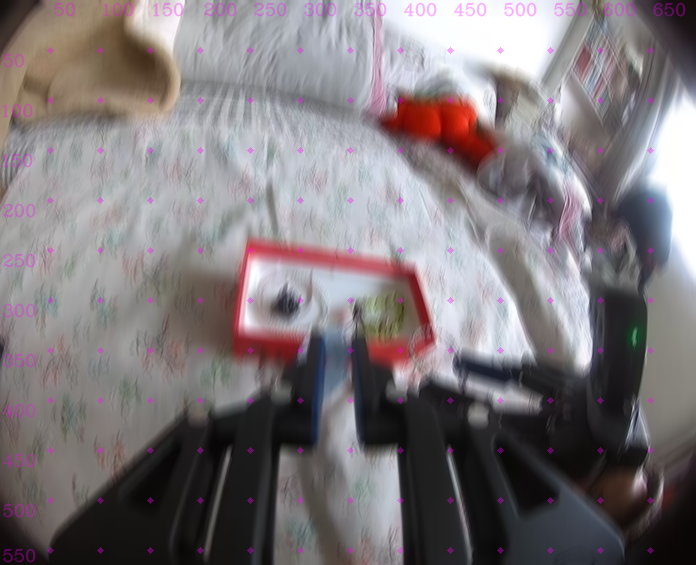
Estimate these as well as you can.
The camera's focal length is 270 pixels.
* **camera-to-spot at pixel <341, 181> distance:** 45.6 cm
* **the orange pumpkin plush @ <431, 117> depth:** 68.9 cm
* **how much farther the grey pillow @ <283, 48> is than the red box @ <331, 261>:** 21.6 cm
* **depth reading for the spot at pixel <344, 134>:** 54.3 cm
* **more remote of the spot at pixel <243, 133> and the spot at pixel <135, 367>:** The spot at pixel <243, 133>
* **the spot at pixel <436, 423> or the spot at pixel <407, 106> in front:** The spot at pixel <436, 423>
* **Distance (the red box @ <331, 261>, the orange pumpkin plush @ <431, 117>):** 69.9 cm
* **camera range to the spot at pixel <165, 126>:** 33.2 cm
